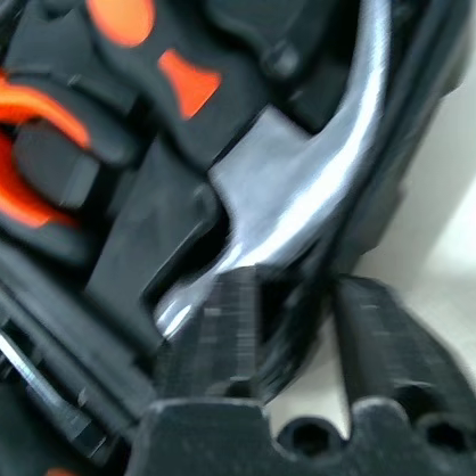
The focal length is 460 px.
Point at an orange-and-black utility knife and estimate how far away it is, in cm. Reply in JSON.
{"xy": [204, 88], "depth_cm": 12.1}
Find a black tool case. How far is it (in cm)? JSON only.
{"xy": [100, 355], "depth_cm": 13.4}
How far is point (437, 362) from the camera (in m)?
0.070
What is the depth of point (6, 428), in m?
0.138
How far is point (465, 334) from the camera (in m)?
0.111
